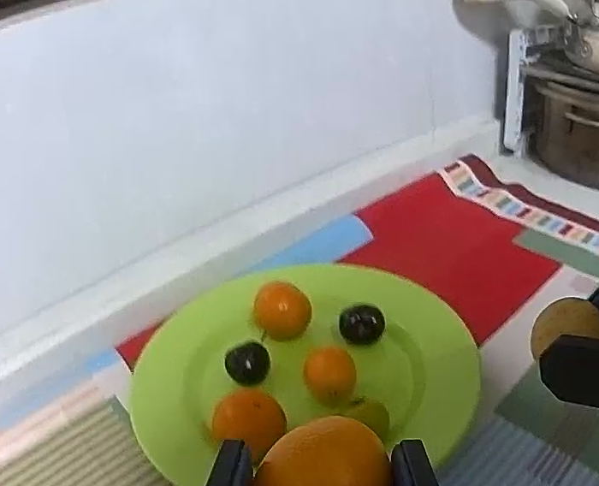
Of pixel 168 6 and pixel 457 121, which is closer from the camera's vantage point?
pixel 168 6

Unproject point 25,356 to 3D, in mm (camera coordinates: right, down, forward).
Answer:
(-187, 71, 316)

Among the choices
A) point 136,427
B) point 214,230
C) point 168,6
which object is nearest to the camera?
point 136,427

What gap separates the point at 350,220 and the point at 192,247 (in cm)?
15.2

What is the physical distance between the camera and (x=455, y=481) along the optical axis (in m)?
0.25

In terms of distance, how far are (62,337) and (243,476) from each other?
274 mm

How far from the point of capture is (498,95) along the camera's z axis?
2.065 feet

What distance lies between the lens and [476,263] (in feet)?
1.41

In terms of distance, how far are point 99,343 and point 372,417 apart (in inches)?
7.84

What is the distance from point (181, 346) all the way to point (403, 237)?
22.4 centimetres

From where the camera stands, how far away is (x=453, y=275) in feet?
1.36

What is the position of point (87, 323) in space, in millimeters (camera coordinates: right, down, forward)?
(-148, 52, 342)

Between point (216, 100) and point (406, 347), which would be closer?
point (406, 347)

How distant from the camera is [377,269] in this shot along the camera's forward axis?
43.2 cm

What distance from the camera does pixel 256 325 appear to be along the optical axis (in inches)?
14.60

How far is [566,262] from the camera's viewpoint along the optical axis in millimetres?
421

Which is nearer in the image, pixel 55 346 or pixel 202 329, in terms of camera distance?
pixel 55 346

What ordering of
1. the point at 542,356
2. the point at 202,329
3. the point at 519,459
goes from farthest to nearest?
the point at 202,329 > the point at 519,459 > the point at 542,356

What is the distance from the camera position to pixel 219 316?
374 mm

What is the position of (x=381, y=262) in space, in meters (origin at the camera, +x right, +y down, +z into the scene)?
(0.069, 0.016, 0.439)

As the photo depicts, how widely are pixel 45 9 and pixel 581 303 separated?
0.33 m

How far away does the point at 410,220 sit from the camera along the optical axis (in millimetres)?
487

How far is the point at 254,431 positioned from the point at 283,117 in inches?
10.09
